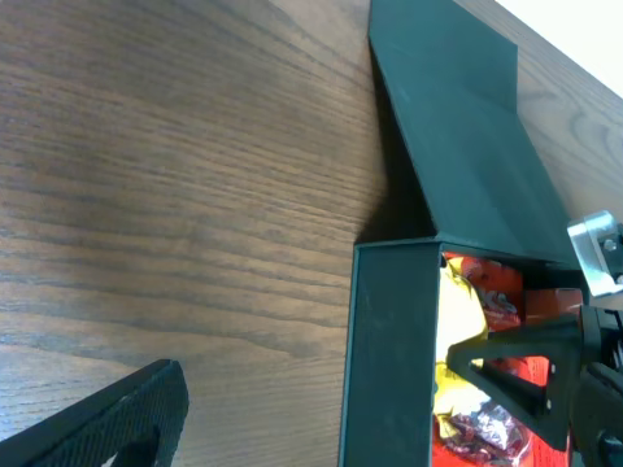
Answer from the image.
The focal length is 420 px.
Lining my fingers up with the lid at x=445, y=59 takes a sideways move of 6 cm to the right.
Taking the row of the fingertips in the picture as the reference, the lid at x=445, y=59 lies above it.
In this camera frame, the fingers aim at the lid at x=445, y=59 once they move up.
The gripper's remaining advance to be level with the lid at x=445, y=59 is 34 cm.
